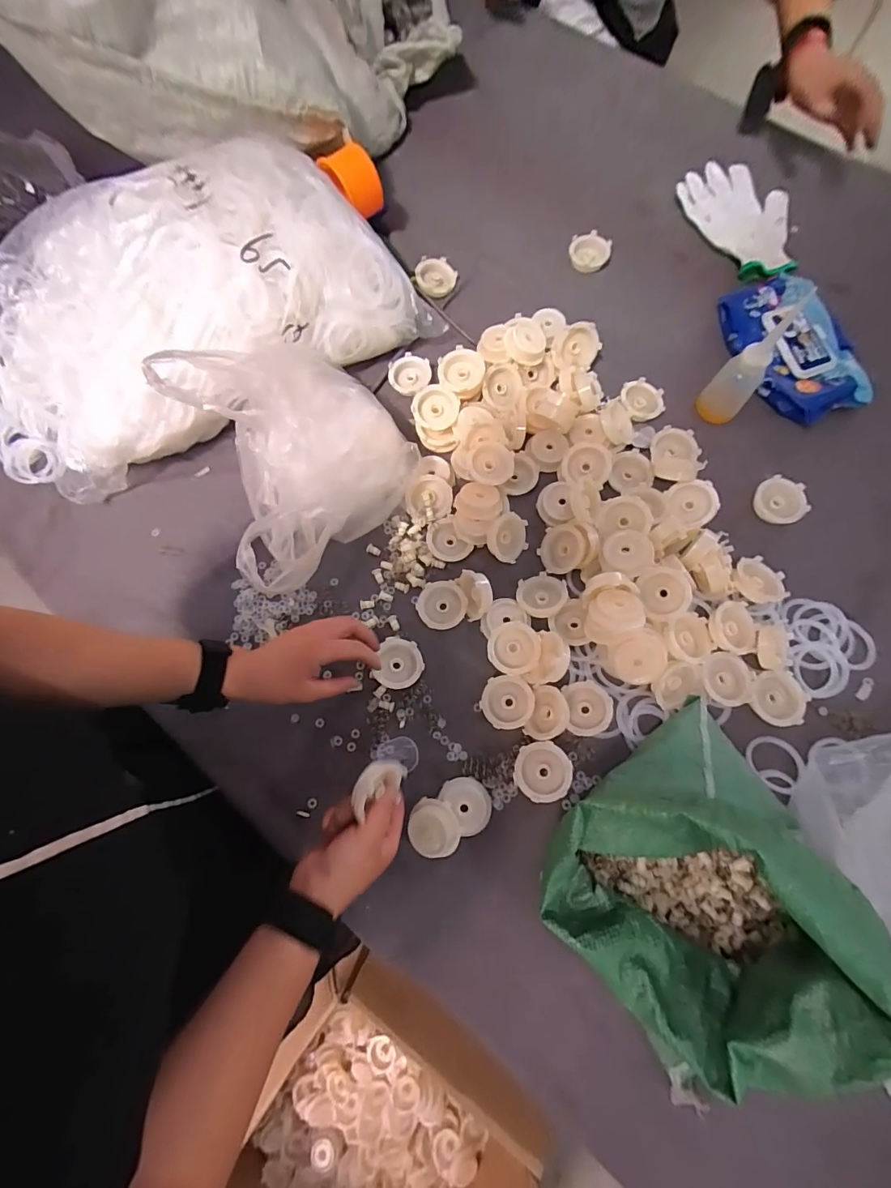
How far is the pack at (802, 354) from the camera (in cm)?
56.5
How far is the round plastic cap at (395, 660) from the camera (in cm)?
49.2
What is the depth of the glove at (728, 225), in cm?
63.7
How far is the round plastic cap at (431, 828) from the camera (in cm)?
45.0
